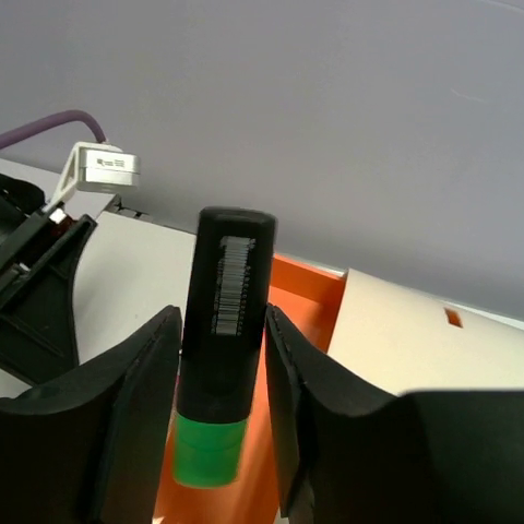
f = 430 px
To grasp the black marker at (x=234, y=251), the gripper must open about 25mm.
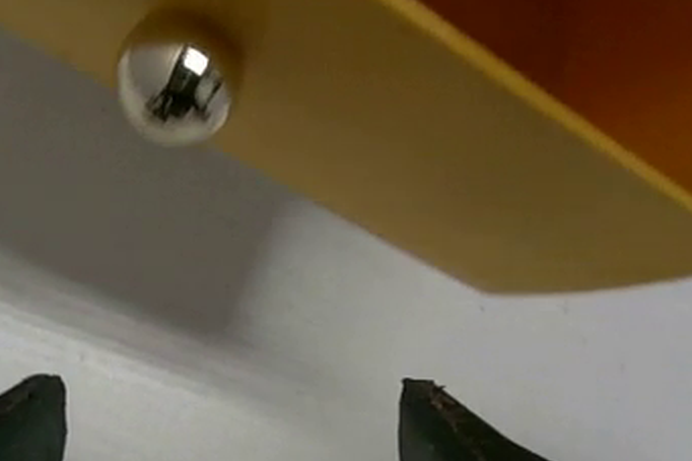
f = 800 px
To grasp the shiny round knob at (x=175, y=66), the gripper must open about 20mm.
